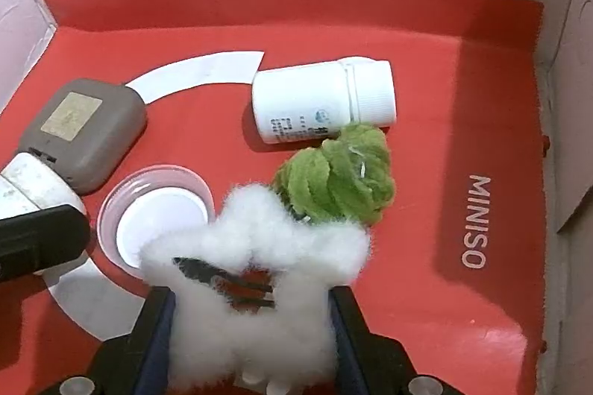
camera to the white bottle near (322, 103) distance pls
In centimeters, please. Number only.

14.8

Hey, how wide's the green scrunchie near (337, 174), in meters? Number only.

0.034

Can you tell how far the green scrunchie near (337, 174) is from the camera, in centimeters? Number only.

12.8

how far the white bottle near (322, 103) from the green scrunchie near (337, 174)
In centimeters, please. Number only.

3.1

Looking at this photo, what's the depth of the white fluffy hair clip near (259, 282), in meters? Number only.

0.131

